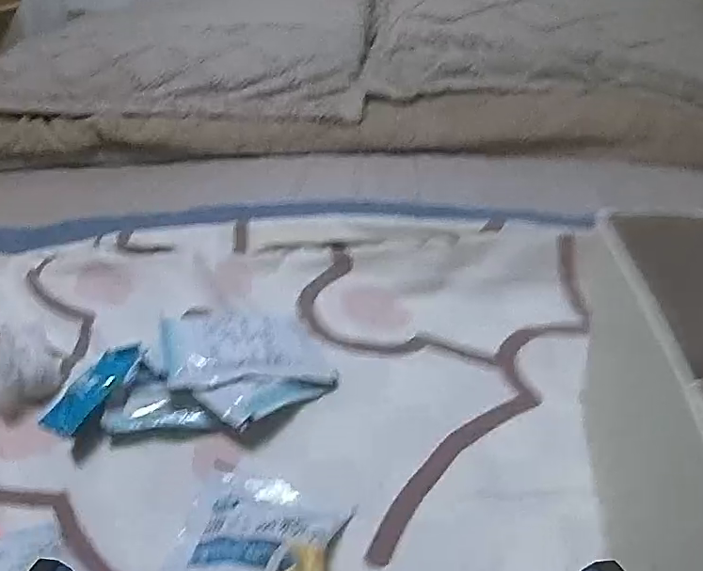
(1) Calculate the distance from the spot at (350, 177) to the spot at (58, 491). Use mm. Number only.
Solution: 505
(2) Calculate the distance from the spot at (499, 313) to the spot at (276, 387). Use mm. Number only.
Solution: 159
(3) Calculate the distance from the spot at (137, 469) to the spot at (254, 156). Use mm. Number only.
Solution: 578
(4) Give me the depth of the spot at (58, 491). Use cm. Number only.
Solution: 25.9
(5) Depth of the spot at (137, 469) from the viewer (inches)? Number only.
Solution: 10.6
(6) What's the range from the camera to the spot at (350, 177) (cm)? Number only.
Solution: 68.3
